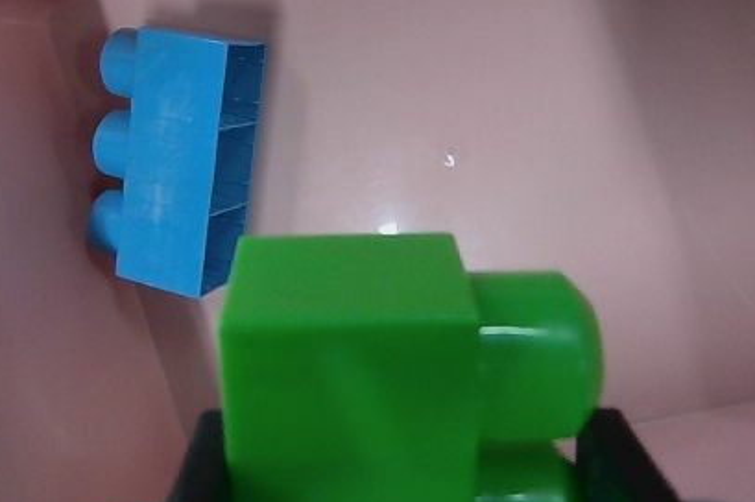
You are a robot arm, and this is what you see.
Someone who gets it wrong says the blue three-stud block at <179, 161> is on which side of the gripper in the camera view, left or right?
A) right
B) left
A
After rotating the image 180 degrees, does the blue three-stud block at <179, 161> appear to the left of the green block at <360, 403>?
A) yes
B) no
B
Relative to the blue three-stud block at <179, 161>, does the green block at <360, 403> belong to the foreground or the background of the shot?
A) the foreground
B) the background
A
